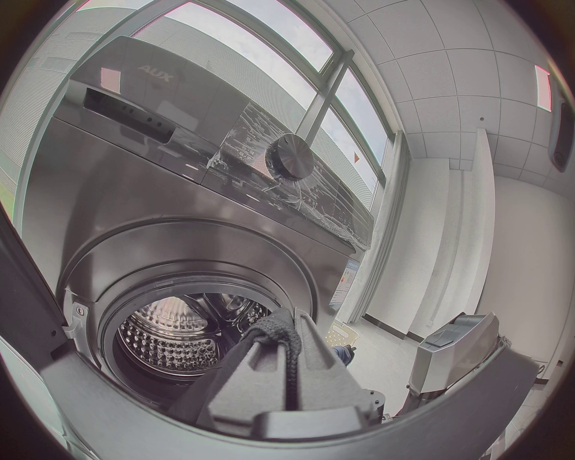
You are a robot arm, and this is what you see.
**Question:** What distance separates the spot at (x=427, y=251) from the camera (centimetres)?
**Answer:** 167.4 cm

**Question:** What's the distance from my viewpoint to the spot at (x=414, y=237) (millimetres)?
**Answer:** 1866 mm

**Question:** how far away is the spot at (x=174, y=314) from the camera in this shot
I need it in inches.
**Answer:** 15.2 in

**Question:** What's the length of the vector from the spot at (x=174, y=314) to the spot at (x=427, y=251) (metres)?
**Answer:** 2.639 m

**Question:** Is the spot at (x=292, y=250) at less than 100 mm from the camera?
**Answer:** no

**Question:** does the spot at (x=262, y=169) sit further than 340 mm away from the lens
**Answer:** no

